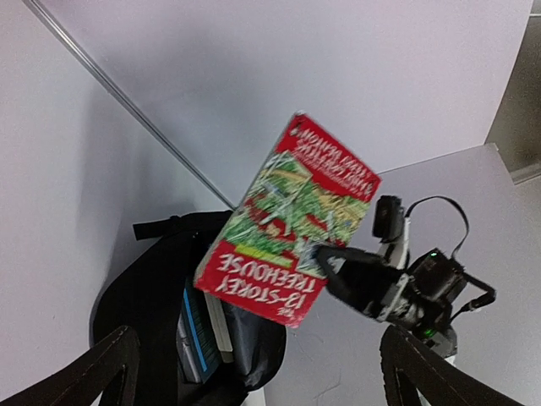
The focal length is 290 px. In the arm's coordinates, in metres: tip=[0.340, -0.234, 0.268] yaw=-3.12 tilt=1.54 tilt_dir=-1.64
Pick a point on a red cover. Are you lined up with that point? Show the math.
Red cover: at (308, 196)
Spot straight below the gripper: left of the picture
Error right in the picture ≈ 0.067 m
Error up in the picture ≈ 0.197 m
Picture right, in the arm's axes = (cos(yaw), sin(yaw)) = (cos(-3.12), sin(-3.12)) = (-1.000, -0.022)
Picture up, in the arm's axes = (-sin(yaw), cos(yaw)) = (0.022, -1.000)
Move = error right × picture right + error up × picture up = 0.067 × (-1.000, -0.022) + 0.197 × (0.022, -1.000) = (-0.063, -0.198) m
Target = tip + move = (0.340, -0.234) + (-0.063, -0.198) = (0.277, -0.432) m
Length of the move = √((-0.063)² + (-0.198)²) = 0.208 m
Lined up (within 0.02 m)? 0.208 ≥ 0.02, so no
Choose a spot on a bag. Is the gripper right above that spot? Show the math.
Bag: at (141, 300)
Spot straight below the gripper: left of the picture
Error right in the picture ≈ 0.124 m
Error up in the picture ≈ 0.154 m
Picture right, in the arm's axes = (cos(yaw), sin(yaw)) = (cos(-3.12), sin(-3.12)) = (-1.000, -0.022)
Picture up, in the arm's axes = (-sin(yaw), cos(yaw)) = (0.022, -1.000)
Move = error right × picture right + error up × picture up = 0.124 × (-1.000, -0.022) + 0.154 × (0.022, -1.000) = (-0.121, -0.157) m
Target = tip + move = (0.340, -0.234) + (-0.121, -0.157) = (0.219, -0.391) m
Length of the move = √((-0.121)² + (-0.157)²) = 0.198 m
Lined up (within 0.02 m)? 0.198 ≥ 0.02, so no
